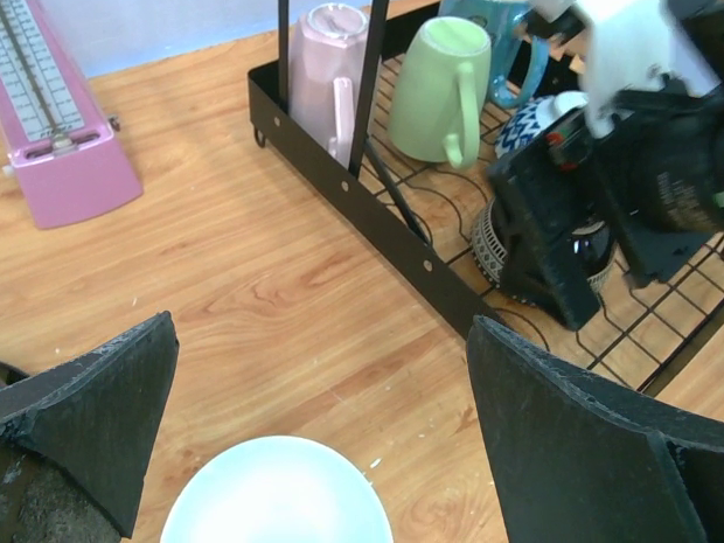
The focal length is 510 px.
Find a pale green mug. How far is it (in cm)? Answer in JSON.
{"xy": [439, 92], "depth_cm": 41.9}
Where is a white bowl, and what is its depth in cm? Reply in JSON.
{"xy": [278, 491], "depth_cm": 29.8}
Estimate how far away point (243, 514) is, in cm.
29.8
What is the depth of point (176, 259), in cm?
42.1
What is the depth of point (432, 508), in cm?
32.4
